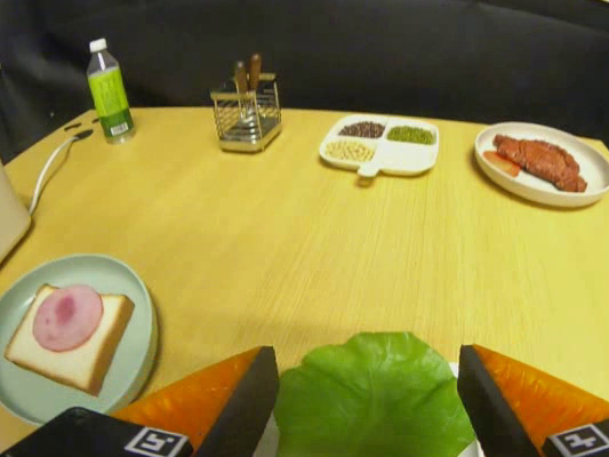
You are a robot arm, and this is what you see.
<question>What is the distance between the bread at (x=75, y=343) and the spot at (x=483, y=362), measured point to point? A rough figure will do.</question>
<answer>Roughly 29 centimetres.</answer>
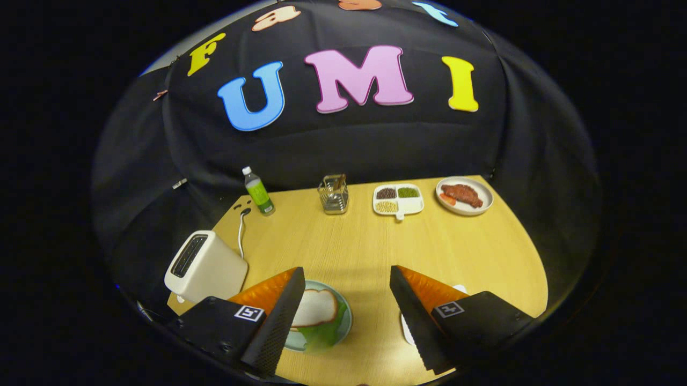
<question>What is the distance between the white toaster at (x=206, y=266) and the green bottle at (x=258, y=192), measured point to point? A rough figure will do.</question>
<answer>Roughly 39 centimetres.</answer>
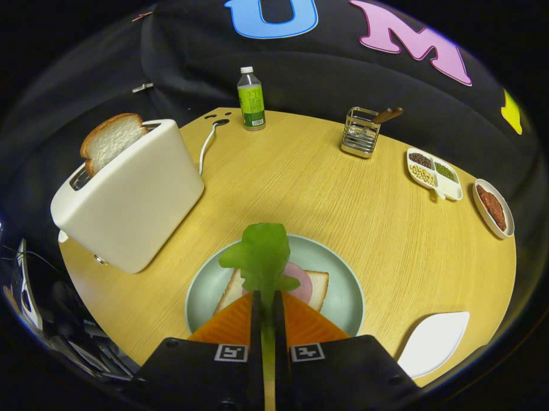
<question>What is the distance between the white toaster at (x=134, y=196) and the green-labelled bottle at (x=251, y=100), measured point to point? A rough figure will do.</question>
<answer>Roughly 40 centimetres.</answer>
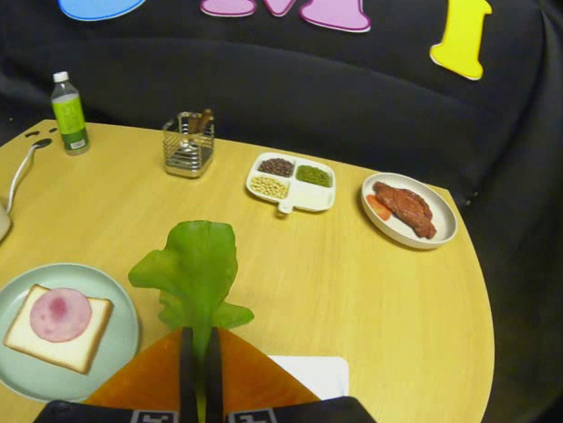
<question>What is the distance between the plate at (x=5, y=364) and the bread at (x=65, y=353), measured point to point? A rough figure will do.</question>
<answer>Roughly 9 centimetres.</answer>
